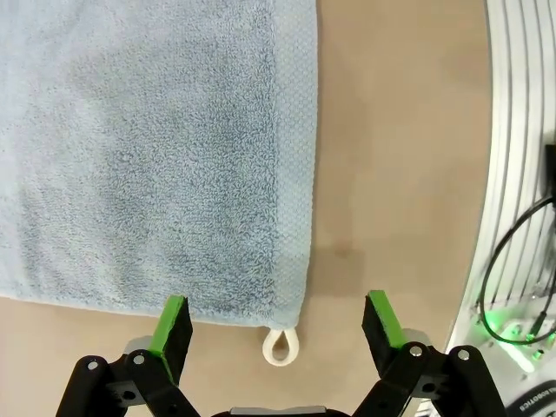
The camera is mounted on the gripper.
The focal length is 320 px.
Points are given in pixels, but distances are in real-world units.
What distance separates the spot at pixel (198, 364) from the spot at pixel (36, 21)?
Roughly 23.4cm in a straight line.
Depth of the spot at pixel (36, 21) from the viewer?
Roughly 11.2cm from the viewpoint.
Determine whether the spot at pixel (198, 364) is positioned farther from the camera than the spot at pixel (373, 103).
yep
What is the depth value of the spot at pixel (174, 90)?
Depth: 13.2cm.
